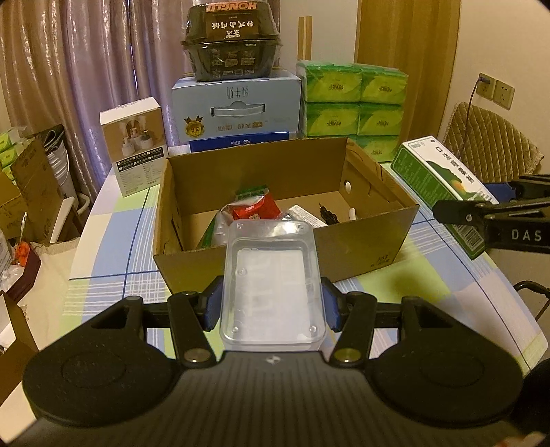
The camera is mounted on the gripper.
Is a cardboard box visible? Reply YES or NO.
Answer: YES
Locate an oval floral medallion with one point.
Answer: not in this picture
